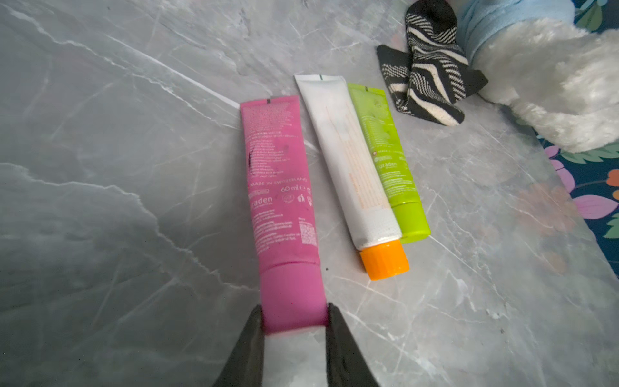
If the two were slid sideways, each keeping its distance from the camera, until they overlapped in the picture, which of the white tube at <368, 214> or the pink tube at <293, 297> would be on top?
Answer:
The pink tube.
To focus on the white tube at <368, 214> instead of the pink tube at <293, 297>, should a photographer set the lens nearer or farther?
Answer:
Farther.
